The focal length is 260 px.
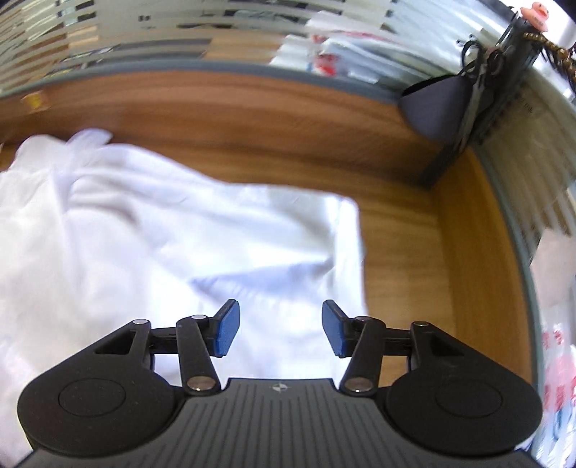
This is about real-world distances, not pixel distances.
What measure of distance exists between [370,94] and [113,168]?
0.339m

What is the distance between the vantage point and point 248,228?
0.274 m

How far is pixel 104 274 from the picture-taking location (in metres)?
0.213

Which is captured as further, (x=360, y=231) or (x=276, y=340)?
(x=360, y=231)

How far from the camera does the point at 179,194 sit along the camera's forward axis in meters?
0.291

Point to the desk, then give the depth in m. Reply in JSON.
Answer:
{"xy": [403, 252], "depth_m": 0.340}

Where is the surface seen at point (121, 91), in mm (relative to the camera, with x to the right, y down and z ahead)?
(-216, -214, 292)

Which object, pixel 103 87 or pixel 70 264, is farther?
pixel 103 87

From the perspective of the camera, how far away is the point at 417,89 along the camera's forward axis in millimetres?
265

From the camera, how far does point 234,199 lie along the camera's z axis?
0.958 feet

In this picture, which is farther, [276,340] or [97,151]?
[97,151]

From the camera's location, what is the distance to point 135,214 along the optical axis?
0.241 m

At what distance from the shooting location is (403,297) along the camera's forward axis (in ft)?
1.018

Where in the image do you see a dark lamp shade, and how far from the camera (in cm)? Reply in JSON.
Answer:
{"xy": [431, 107], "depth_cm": 27.2}

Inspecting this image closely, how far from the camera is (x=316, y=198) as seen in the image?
0.890 feet

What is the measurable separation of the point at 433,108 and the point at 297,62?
0.593 feet

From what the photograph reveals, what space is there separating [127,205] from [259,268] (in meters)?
0.149

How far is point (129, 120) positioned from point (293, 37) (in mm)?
261

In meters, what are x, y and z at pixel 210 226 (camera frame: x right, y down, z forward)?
(-0.063, -0.017, 0.260)
